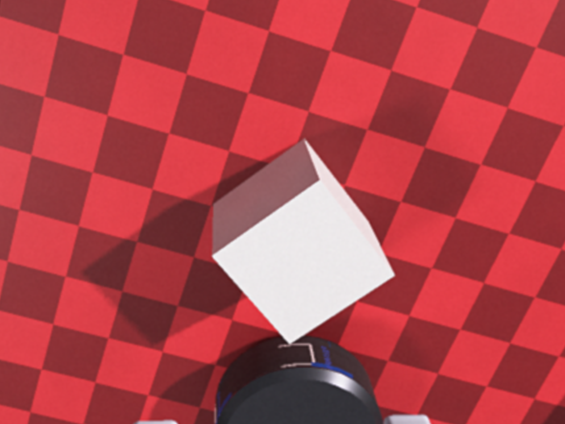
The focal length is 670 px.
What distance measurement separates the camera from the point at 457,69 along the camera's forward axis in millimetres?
308

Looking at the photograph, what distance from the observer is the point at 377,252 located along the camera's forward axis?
0.284 meters

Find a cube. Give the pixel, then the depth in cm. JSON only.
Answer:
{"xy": [296, 242], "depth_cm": 27.6}

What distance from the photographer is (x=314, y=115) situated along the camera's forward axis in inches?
12.23

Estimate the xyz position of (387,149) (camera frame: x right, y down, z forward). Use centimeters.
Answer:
(4.9, -3.0, 32.1)

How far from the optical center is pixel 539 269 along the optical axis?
354mm

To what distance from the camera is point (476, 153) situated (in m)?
0.326

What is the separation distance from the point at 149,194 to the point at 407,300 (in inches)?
5.65

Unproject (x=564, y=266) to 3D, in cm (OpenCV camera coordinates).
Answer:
(14.3, 2.7, 35.5)

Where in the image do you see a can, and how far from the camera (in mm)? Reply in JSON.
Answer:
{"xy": [296, 418], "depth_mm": 336}

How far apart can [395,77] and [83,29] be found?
5.54 inches

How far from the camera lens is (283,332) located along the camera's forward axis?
293 millimetres

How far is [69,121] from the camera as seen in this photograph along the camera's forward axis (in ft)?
0.989

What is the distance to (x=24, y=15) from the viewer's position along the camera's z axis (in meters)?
0.281
